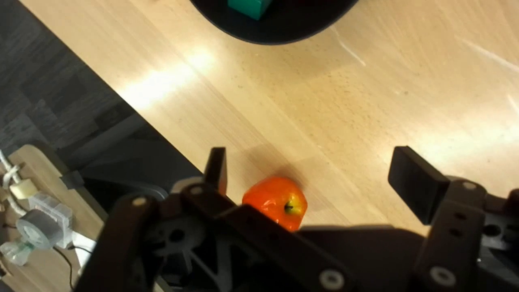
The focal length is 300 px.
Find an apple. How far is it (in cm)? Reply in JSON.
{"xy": [275, 199], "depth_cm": 34.0}
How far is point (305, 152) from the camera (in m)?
0.365
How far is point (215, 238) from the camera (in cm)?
9.7
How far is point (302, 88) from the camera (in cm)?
32.5
